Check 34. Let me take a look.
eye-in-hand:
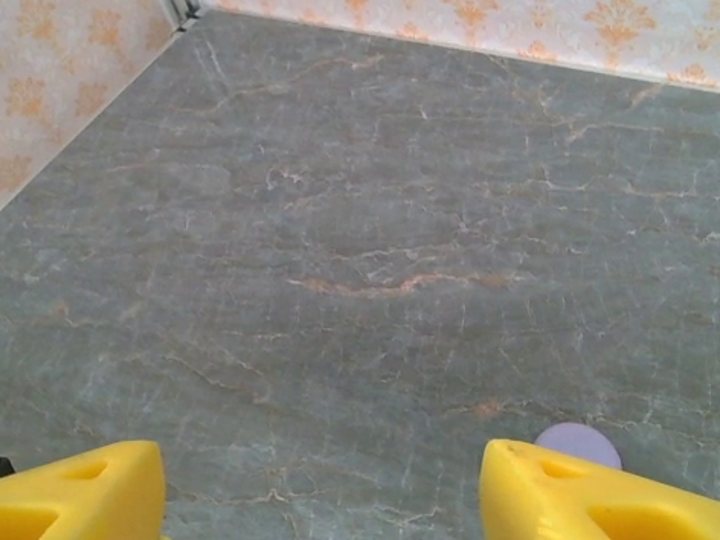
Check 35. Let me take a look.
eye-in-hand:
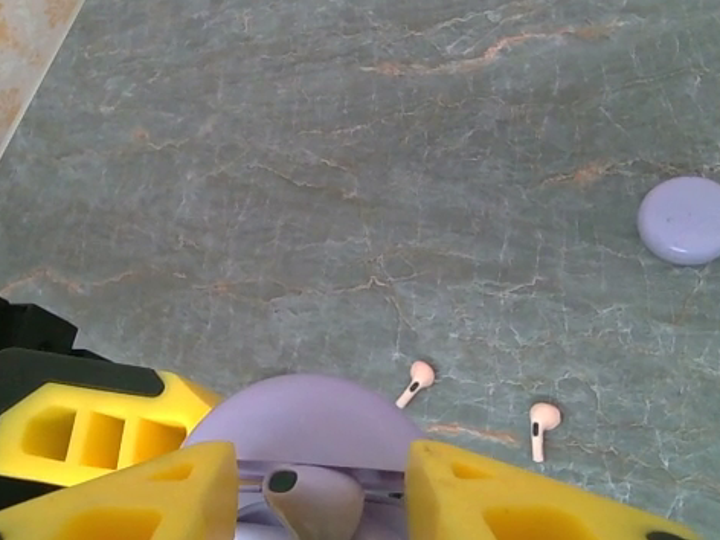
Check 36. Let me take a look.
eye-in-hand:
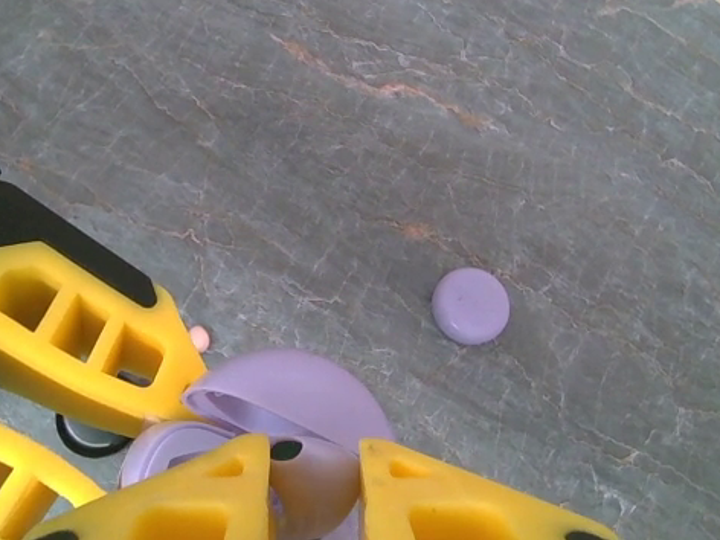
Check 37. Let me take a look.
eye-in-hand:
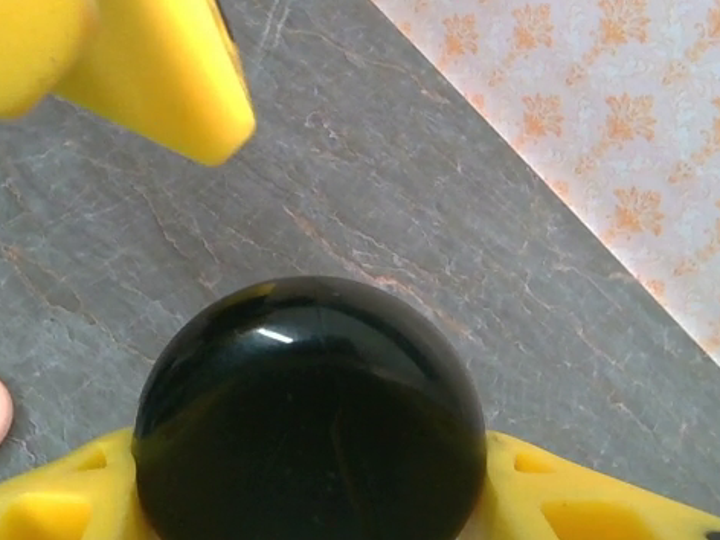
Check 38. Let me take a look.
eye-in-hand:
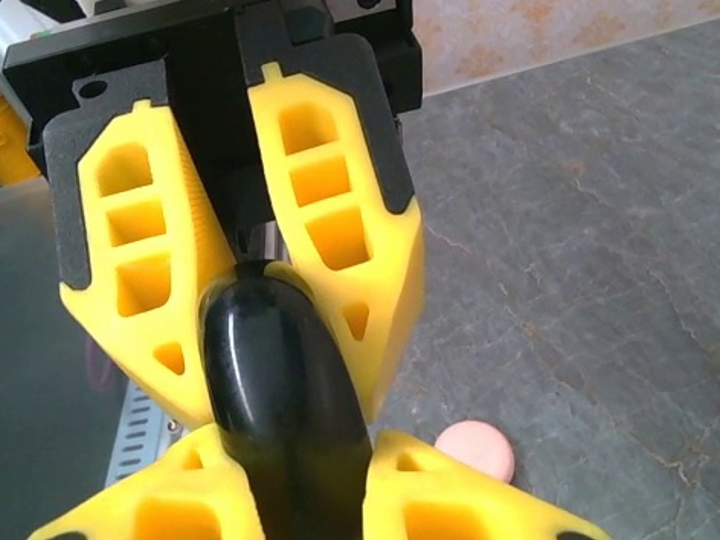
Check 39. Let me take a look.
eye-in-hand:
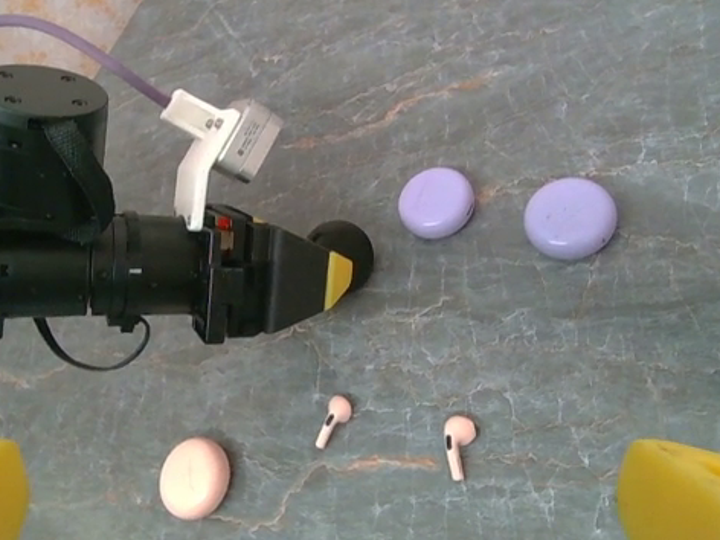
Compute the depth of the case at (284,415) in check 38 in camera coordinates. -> 8.0cm
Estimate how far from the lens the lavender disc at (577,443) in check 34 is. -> 36.2cm
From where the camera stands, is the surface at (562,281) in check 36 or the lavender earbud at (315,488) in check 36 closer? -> the lavender earbud at (315,488) in check 36
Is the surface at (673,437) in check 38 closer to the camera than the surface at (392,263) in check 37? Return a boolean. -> true
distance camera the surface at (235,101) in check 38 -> 13.8cm
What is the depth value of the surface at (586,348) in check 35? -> 35.3cm
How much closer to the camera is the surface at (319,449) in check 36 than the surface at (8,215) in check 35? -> 48.0cm
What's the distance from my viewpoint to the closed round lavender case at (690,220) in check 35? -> 33.1cm
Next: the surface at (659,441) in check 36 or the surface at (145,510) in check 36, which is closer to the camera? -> the surface at (145,510) in check 36
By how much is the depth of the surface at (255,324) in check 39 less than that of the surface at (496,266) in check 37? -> 20.6cm
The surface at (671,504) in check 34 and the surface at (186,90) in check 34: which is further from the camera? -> the surface at (186,90) in check 34
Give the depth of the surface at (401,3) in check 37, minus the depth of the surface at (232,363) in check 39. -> 33.2cm
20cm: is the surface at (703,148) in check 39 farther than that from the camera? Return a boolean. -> true
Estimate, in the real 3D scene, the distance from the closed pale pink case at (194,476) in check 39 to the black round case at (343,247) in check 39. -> 17.2cm
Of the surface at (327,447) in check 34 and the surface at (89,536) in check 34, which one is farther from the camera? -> the surface at (327,447) in check 34
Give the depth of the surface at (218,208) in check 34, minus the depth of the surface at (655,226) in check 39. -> 22.1cm
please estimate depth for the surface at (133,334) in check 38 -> 10.0cm
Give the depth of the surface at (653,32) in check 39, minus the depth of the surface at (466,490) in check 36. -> 31.4cm
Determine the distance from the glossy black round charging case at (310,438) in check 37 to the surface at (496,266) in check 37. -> 48.4cm
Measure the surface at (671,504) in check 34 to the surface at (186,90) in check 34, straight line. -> 69.1cm
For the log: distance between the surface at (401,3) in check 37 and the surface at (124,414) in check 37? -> 62.4cm
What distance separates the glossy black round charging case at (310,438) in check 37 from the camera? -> 7.5cm
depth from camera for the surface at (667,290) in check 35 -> 34.5cm
